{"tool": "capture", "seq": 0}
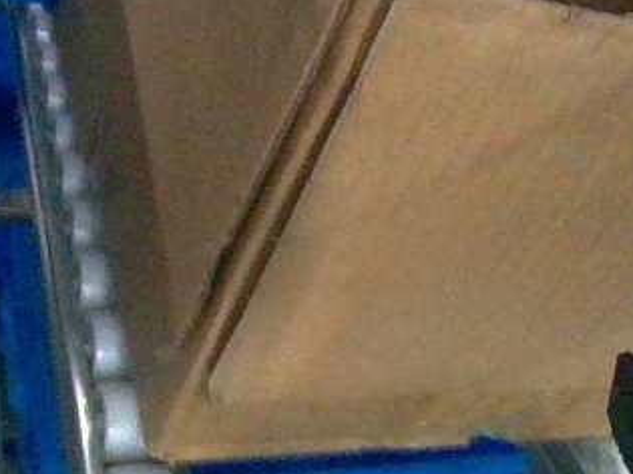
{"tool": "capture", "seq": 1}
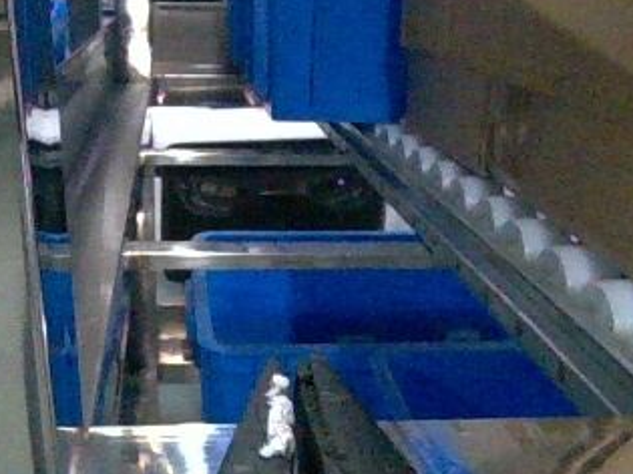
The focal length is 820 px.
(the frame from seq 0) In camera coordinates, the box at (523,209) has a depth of 24.1 cm.
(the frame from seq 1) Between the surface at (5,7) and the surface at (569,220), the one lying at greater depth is the surface at (569,220).
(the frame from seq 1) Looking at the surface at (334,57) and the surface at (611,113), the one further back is the surface at (334,57).
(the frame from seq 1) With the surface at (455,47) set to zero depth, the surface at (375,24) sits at 11.3 cm.
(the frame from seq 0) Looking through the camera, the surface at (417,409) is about 31.3 cm away.
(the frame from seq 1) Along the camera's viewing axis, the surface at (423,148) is 55.4 cm out.
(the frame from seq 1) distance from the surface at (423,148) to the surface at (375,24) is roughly 11.2 cm
